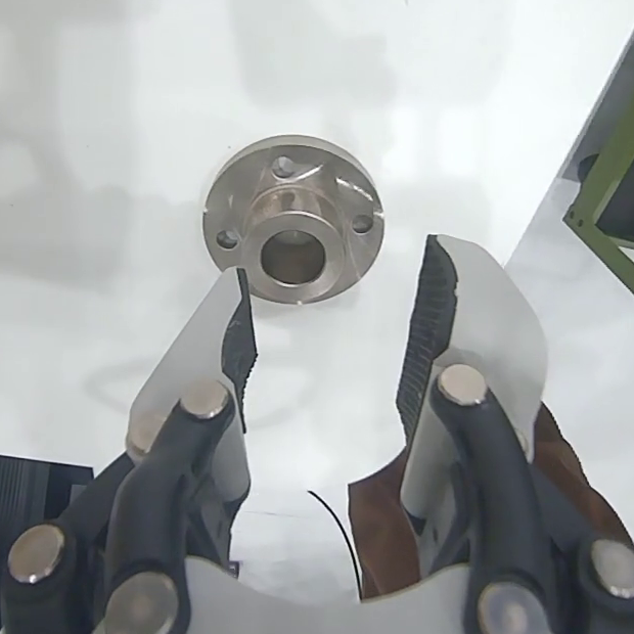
The width of the round metal flange is 5 cm.
The depth of the round metal flange is 15 cm.
